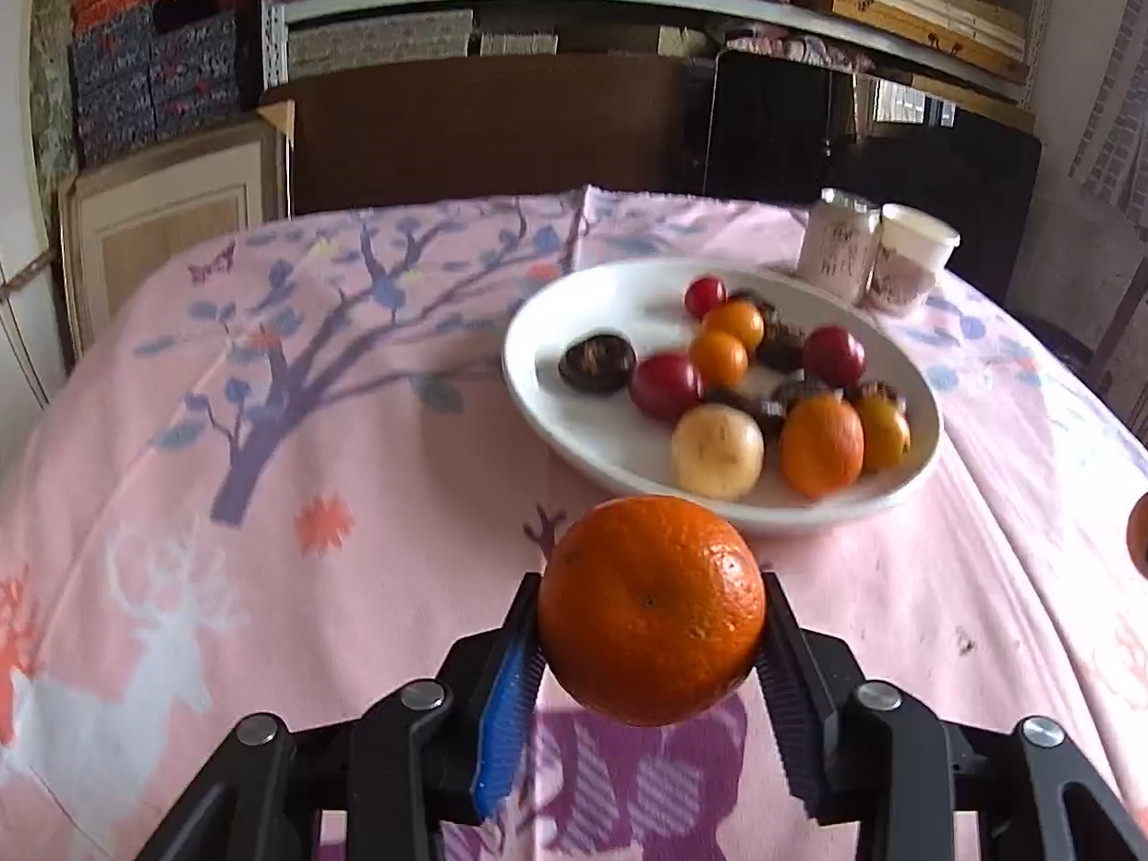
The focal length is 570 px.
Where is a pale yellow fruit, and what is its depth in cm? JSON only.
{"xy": [714, 443], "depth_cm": 24.8}
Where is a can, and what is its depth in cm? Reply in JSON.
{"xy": [838, 251], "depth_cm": 43.5}
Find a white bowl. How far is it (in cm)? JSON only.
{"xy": [601, 435], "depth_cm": 29.8}
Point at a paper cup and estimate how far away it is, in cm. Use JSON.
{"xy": [914, 243], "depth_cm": 41.9}
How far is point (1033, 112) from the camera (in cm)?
114.1
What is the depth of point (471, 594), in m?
0.22
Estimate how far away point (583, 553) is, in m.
0.10
